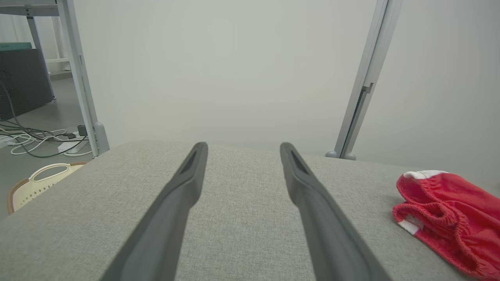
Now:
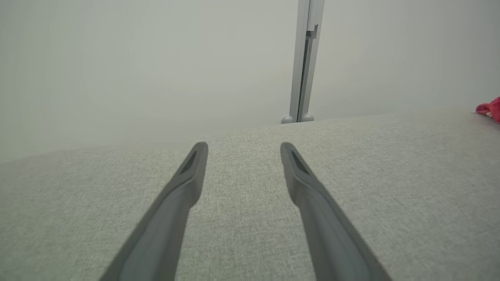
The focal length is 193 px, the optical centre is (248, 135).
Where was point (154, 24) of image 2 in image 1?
[246, 66]
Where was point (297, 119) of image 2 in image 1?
[341, 156]
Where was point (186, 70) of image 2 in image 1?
[260, 100]
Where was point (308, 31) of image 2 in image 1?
[363, 86]
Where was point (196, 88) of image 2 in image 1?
[263, 114]
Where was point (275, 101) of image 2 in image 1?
[324, 136]
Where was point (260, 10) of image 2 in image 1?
[327, 67]
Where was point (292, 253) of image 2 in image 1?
hidden
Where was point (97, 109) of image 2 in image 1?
[189, 115]
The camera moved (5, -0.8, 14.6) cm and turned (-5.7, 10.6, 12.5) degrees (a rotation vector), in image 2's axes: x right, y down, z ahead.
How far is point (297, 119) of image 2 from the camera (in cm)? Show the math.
In image 1: (341, 156)
Lens distortion: small
Corrected for the turn = (341, 156) rotated by (5.7, -10.6, -12.5) degrees = (300, 121)
Shift in x = 300 − 297 = 3 px, too small to triangulate
Estimated depth ≈ 66.2 cm
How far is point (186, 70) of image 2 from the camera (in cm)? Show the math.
In image 1: (260, 100)
Lens distortion: small
Corrected for the turn = (260, 100) rotated by (5.7, -10.6, -12.5) degrees = (214, 82)
Shift in x = 214 − 186 = 28 px
Pixels from centre = 214 − 248 = -34 px
Depth = (focal length × move right − pixels from centre × move ahead) ÷ shift = (193 × 5 − (-34) × 14.6) ÷ 28 = (965 − (-496.4)) ÷ 28 = 1461.4 ÷ 28 = 52.2 cm
